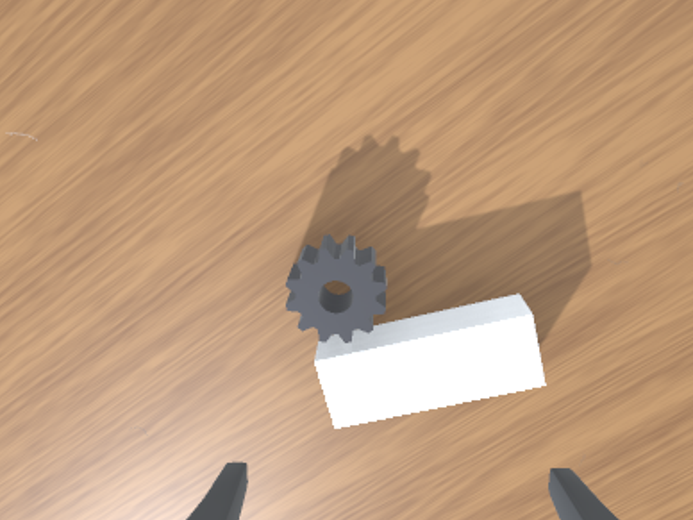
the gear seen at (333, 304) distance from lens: 218 mm.
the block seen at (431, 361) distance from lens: 214 mm.
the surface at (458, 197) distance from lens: 213 mm.
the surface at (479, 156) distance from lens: 208 mm.
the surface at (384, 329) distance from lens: 226 mm.
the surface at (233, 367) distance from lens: 241 mm.
